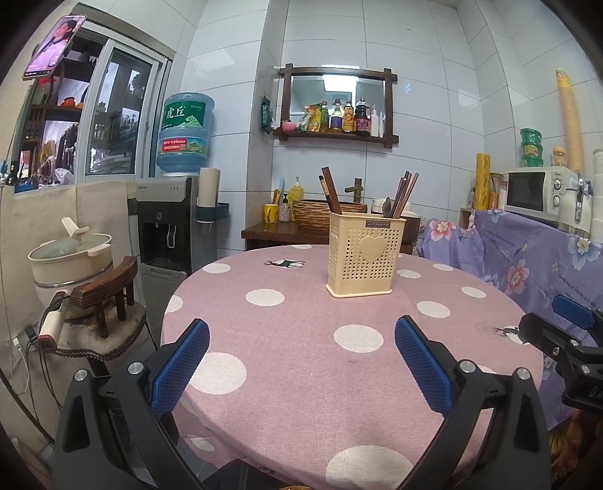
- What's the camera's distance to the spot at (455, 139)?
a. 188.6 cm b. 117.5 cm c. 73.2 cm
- b. 117.5 cm
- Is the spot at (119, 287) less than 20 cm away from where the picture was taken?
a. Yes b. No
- b. No
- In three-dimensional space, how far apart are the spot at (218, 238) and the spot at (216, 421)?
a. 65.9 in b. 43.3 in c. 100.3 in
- b. 43.3 in
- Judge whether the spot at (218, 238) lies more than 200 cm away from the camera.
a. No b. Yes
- a. No
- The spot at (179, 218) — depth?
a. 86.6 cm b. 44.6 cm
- a. 86.6 cm
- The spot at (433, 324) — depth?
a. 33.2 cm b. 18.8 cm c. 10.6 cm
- a. 33.2 cm
